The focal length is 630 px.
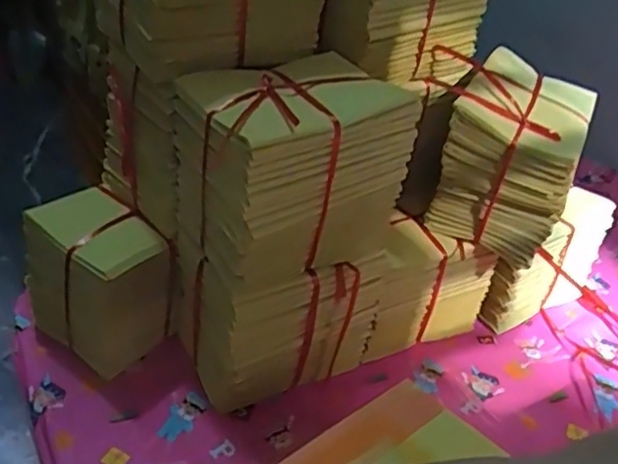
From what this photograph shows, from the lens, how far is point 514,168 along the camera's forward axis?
0.586m

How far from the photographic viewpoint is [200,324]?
1.956 ft

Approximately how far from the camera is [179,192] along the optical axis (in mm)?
559

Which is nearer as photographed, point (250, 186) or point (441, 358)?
point (250, 186)

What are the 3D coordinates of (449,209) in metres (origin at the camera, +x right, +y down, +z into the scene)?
(0.142, -0.023, 0.639)

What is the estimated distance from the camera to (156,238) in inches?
23.22

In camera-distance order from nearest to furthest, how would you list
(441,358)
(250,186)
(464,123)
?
1. (250,186)
2. (464,123)
3. (441,358)

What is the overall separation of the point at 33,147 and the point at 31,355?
199.5 centimetres

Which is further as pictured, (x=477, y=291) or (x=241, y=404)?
(x=477, y=291)

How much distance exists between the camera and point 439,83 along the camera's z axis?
2.105 feet

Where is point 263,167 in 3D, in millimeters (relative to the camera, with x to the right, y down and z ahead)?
(-32, -45, 444)

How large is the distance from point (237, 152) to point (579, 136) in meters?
0.338

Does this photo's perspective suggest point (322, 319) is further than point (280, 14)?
Yes

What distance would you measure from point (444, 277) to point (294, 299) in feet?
0.624

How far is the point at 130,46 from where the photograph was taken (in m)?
0.517

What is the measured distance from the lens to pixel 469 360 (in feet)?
2.298

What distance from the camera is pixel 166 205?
593 millimetres

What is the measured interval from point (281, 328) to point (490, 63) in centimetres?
34.4

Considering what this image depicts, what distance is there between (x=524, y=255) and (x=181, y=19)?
0.395 m

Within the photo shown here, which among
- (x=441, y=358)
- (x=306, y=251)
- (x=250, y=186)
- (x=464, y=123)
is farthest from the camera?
(x=441, y=358)

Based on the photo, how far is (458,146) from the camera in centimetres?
59.2

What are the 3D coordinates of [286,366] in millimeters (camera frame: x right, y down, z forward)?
(-21, 126, 592)

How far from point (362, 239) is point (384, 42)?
0.177 metres
